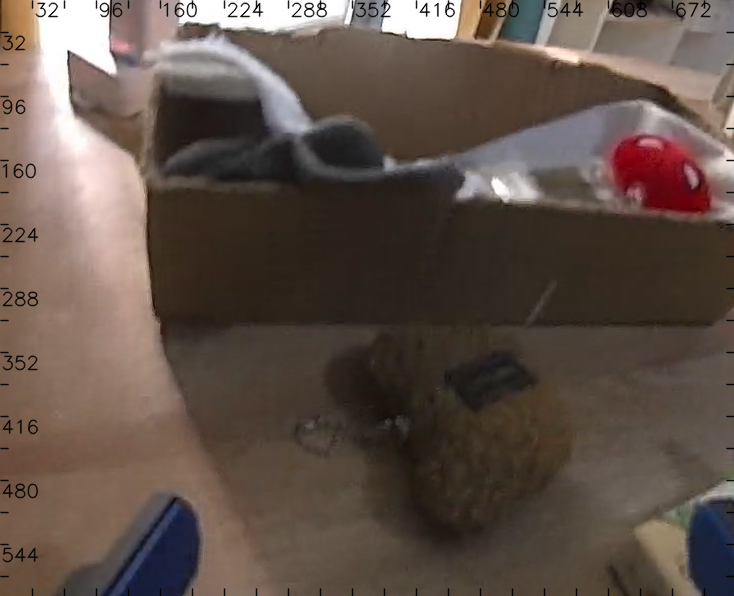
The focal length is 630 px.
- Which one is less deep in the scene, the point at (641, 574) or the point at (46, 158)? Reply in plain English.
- Looking at the point at (641, 574) and the point at (46, 158), the camera sits closer to the point at (641, 574).
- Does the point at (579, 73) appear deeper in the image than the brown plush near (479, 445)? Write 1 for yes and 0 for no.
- 1
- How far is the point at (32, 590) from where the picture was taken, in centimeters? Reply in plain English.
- The point at (32, 590) lies at roughly 13.9 cm from the camera.
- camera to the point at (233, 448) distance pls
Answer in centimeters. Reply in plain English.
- The distance from the camera to the point at (233, 448) is 18.5 cm.
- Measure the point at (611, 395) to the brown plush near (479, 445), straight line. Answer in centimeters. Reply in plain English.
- In the real scene, the point at (611, 395) and the brown plush near (479, 445) are separated by 8.7 cm, point to point.
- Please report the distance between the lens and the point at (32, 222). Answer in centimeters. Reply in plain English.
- In this image, the depth of the point at (32, 222) is roughly 24.4 cm.
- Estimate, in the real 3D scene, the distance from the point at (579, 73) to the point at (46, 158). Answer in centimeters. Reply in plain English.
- The real-world distance between the point at (579, 73) and the point at (46, 158) is approximately 27.3 cm.
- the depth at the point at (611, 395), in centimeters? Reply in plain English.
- From the lens, the point at (611, 395) is about 22.5 cm away.
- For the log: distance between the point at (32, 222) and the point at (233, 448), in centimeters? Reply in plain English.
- A string stretched from the point at (32, 222) to the point at (233, 448) would measure 14.5 cm.
